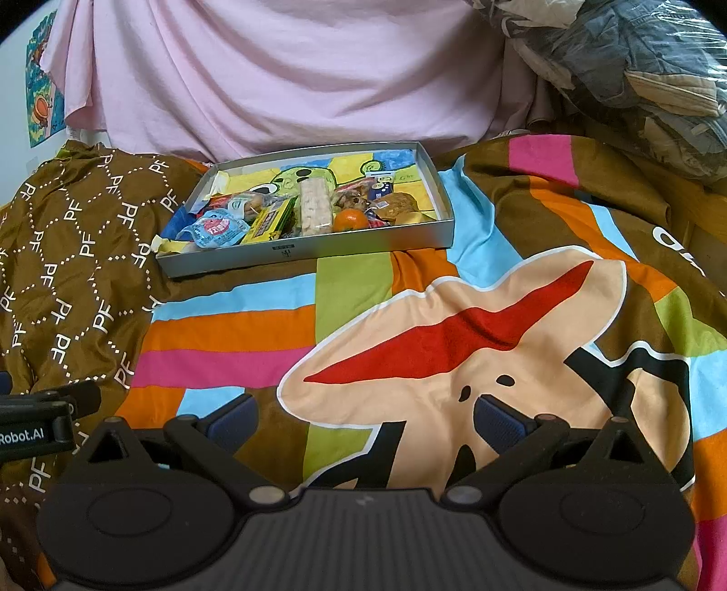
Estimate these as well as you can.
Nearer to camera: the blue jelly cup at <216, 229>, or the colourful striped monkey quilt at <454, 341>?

the colourful striped monkey quilt

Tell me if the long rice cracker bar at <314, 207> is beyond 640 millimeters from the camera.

no

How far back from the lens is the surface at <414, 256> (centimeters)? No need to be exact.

about 35 centimeters

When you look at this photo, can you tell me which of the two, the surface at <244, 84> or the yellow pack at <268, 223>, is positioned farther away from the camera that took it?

the surface at <244, 84>

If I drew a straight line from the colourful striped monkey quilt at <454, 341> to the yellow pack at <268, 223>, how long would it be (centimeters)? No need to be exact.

about 24 centimeters

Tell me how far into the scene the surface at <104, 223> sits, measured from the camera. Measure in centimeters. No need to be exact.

about 32 centimeters

